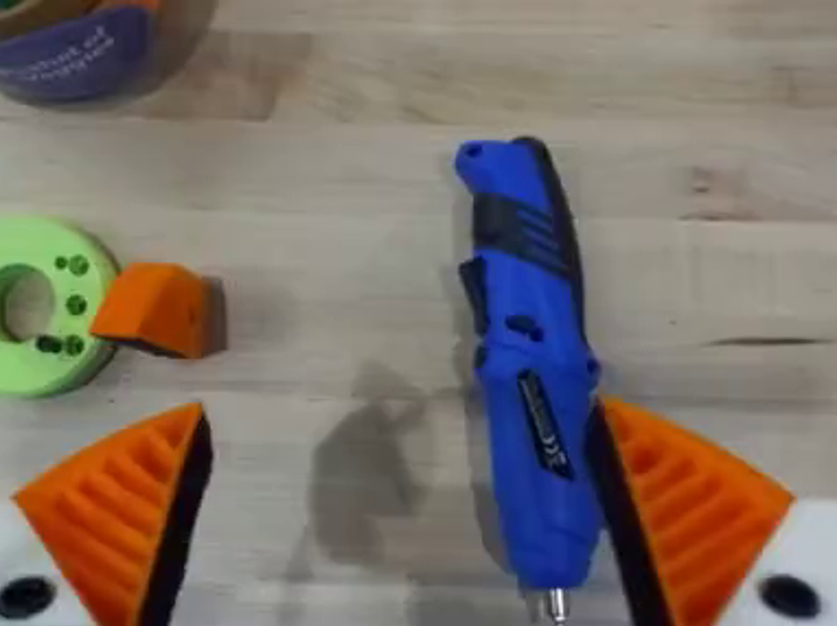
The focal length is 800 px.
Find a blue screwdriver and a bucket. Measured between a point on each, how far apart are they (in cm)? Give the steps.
Blue screwdriver: pixel (520, 274), depth: about 35.3 cm
Bucket: pixel (58, 51), depth: about 34.5 cm
Offset in the image plane: about 22.2 cm
Depth offset = 35.3 - 34.5 = 0.8 cm
Distance = sqrt(offset in the image plane^2 + depth offset^2) = sqrt(22.2^2 + 0.8^2) = 22.2 cm
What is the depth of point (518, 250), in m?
0.35
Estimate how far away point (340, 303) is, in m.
0.39
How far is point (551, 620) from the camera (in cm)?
38.1
